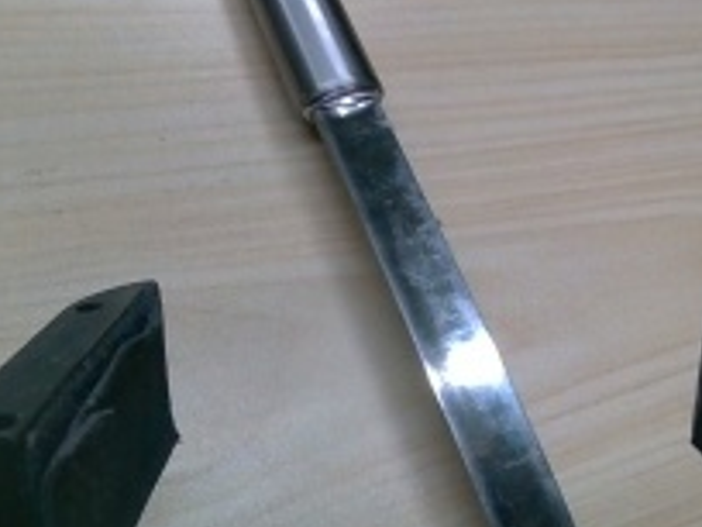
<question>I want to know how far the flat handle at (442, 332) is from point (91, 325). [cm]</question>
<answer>About 9.1 centimeters</answer>
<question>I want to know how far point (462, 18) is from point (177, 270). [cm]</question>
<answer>About 11.7 centimeters</answer>
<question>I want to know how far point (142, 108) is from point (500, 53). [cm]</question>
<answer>About 10.4 centimeters</answer>
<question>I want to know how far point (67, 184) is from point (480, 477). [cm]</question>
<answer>About 10.9 centimeters</answer>
